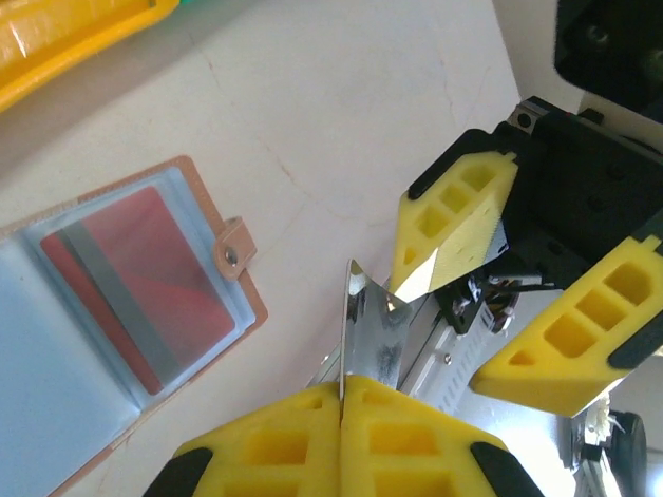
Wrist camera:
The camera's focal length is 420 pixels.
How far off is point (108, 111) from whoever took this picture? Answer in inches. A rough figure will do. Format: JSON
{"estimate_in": 8}
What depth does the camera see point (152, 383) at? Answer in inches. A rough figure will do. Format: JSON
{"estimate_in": 8}
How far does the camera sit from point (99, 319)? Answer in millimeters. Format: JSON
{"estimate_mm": 181}
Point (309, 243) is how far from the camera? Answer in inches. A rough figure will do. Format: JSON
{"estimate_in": 11}
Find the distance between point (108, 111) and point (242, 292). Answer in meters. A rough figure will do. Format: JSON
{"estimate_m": 0.11}
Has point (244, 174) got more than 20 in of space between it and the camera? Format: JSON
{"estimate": false}
